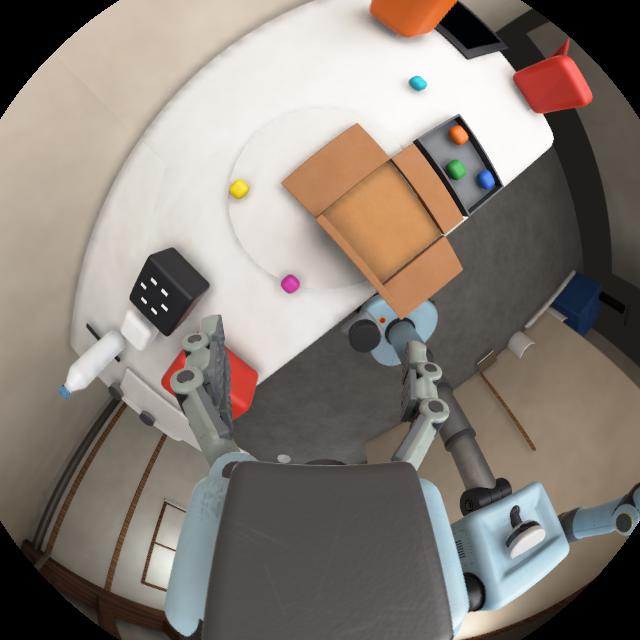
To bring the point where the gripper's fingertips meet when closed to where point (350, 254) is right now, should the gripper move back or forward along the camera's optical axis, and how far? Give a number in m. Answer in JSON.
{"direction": "forward", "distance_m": 0.181}

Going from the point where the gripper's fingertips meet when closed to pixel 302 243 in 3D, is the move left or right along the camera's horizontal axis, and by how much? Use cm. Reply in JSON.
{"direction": "left", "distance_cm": 3.0}

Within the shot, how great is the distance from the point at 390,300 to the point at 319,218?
17.1cm

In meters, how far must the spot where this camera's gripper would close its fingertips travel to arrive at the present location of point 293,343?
0.38

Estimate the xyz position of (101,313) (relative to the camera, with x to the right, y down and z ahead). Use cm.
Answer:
(-66.7, -2.0, 46.7)

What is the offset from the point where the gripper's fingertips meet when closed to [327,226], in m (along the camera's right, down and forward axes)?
(0.013, -0.152, 0.162)

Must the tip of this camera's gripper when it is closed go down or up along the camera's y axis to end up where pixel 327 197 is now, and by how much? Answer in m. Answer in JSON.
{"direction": "up", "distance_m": 0.230}

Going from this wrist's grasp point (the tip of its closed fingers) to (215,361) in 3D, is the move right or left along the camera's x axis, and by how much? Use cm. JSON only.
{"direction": "left", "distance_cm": 4.4}

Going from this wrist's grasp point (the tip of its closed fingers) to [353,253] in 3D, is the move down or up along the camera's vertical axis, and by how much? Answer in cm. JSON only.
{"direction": "up", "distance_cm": 11.7}

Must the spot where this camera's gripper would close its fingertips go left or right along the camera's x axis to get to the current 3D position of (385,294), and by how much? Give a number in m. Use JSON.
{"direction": "right", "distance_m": 0.108}

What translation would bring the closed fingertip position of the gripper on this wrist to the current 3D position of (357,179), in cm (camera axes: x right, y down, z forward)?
(6.7, -26.2, 19.4)

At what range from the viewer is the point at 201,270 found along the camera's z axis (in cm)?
43.0

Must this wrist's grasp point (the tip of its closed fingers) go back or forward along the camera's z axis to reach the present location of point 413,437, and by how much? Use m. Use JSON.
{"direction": "back", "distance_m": 0.069}

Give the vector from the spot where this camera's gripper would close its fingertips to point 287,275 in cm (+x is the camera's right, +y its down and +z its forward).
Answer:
(-6.0, -10.4, 28.2)

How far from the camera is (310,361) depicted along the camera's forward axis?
1709mm

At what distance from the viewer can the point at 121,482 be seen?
1211 mm

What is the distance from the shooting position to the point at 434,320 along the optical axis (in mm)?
1273

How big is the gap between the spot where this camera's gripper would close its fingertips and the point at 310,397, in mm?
1862
